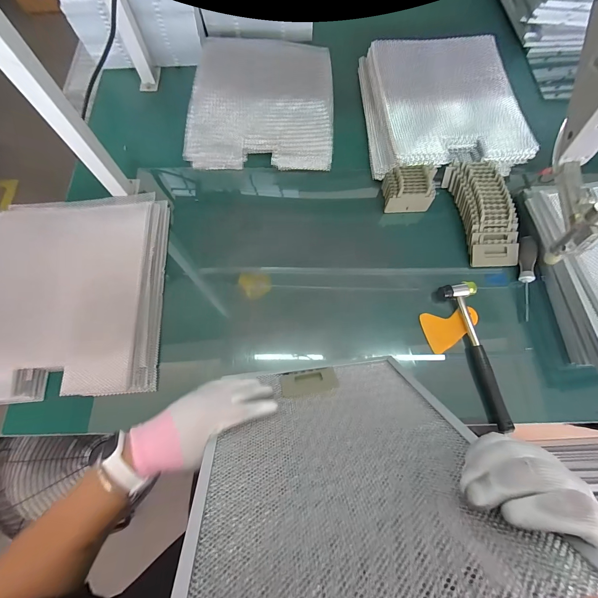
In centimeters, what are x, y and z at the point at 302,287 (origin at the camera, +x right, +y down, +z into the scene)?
(1.3, -4.1, 102.7)

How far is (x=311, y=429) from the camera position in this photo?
35.3cm

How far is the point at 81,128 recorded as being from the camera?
1.448 feet

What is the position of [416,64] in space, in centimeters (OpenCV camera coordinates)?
(25.9, -51.8, 64.3)

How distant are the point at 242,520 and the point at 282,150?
1.917ft

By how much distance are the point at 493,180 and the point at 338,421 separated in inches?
21.14

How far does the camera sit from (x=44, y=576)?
272 mm

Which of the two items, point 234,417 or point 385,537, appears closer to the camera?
point 385,537

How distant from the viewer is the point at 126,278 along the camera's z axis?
0.49m

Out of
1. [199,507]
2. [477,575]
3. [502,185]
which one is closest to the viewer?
[477,575]

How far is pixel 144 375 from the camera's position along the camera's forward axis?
0.46 meters

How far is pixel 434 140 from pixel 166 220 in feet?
1.79

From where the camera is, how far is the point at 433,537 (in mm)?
206

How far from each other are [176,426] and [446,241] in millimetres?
656

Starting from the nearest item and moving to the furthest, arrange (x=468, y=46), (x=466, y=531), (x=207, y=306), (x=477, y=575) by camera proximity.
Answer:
(x=477, y=575) < (x=466, y=531) < (x=468, y=46) < (x=207, y=306)

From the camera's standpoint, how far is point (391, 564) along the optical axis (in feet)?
0.65

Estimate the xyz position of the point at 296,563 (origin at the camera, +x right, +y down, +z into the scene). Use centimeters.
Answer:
(-0.2, 19.8, 21.7)

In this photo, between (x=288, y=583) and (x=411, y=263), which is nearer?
(x=288, y=583)

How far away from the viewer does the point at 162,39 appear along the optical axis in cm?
62.8

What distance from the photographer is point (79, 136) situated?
44.1cm

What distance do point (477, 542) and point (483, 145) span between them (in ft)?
2.13

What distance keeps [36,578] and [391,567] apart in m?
0.32

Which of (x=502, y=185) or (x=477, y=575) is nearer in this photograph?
(x=477, y=575)
